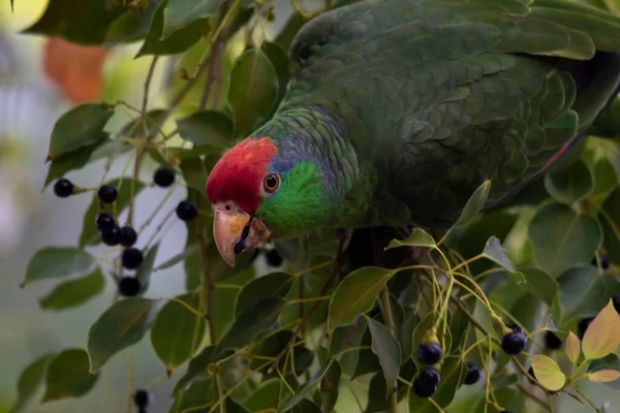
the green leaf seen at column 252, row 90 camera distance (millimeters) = 660
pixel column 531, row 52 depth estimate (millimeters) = 712
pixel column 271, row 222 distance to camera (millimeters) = 621
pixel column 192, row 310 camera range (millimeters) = 667
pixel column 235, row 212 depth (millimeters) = 610
